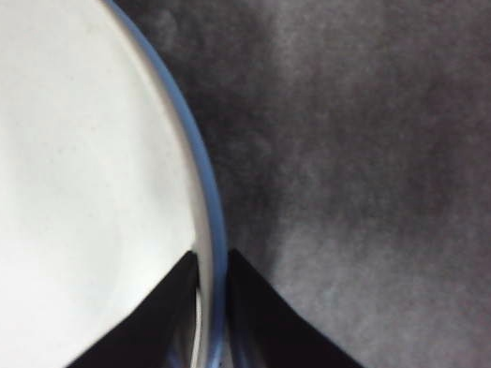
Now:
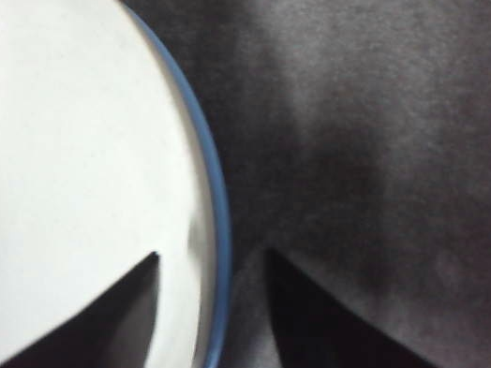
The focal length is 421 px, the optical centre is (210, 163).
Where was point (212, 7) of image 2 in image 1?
out of view
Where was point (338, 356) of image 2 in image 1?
on the gripper
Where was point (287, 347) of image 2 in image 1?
on the gripper
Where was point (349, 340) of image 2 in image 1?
on the gripper
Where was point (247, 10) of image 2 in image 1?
out of view
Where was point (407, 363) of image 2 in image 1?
on the gripper
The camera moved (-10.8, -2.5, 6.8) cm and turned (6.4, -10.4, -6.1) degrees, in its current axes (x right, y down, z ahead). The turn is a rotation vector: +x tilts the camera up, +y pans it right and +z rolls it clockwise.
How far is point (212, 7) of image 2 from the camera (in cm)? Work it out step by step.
In image 1: out of view, so can't triangulate
Depth by eye ≈ 14.8 cm
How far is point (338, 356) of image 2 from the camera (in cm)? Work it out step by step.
In image 1: it moves with the camera, so can't triangulate
Depth by eye ≈ 7.2 cm
